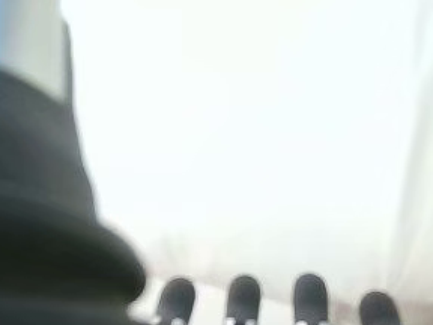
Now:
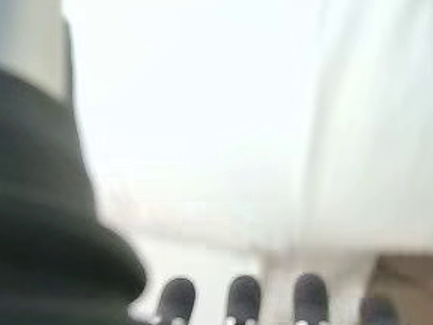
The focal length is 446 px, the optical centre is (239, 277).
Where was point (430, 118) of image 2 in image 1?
out of view
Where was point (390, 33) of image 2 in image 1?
out of view
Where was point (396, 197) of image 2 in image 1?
out of view
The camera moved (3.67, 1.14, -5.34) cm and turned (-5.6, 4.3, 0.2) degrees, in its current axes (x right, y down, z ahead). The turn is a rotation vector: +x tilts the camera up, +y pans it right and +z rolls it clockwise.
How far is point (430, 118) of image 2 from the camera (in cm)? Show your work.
Same point in image 1: out of view, so can't triangulate
Depth by eye ~ 34.9 cm
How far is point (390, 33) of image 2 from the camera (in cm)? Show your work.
Same point in image 1: out of view, so can't triangulate
Depth by eye ~ 34.0 cm
